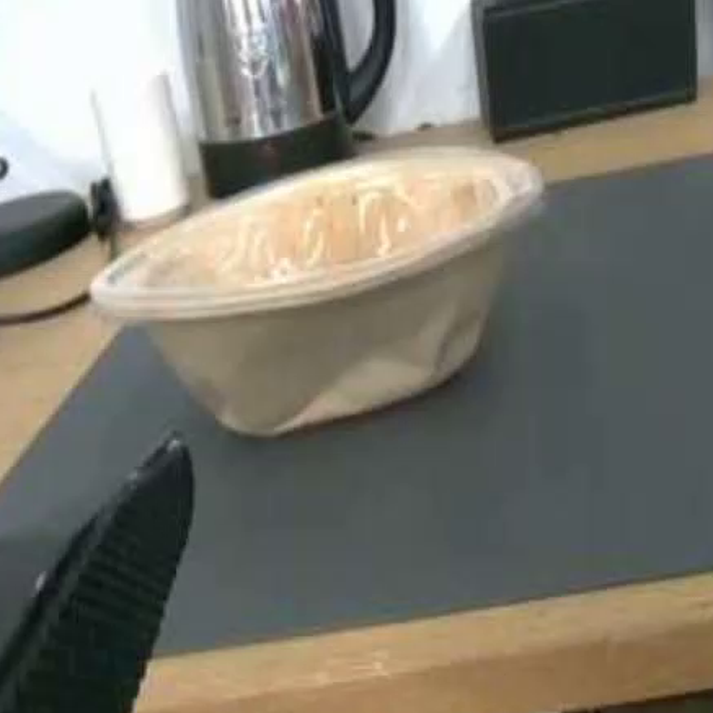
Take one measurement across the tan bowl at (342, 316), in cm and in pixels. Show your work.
Real size ≈ 12.3 cm
Endpoints: (296, 177), (373, 408)
Size in the image = √((373 − 296)² + (408 − 177)²) = 243 px
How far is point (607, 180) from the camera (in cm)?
58.4
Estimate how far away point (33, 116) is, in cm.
86.9
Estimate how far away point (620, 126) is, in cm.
71.1
